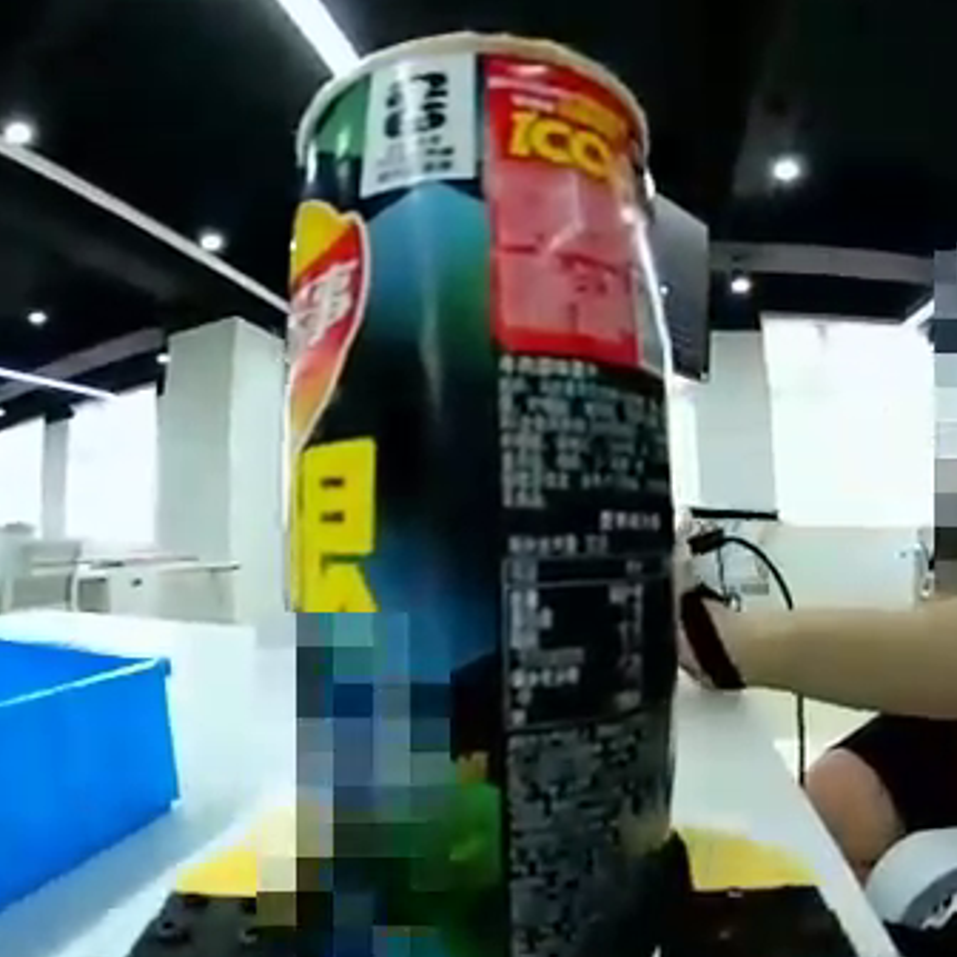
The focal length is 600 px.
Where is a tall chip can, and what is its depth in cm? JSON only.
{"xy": [488, 573], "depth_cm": 6.7}
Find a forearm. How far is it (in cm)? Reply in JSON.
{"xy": [872, 653], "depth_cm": 35.2}
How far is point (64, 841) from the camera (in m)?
0.17
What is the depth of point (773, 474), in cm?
407.1
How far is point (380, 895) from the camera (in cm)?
7.0
